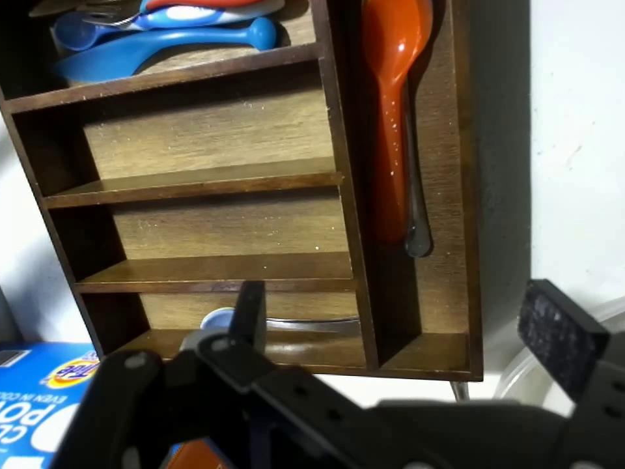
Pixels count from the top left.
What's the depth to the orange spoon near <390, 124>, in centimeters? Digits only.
29.8

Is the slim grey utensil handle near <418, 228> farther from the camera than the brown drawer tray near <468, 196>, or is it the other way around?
slim grey utensil handle

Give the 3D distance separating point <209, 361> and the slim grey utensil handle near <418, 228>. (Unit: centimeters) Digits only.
23.8

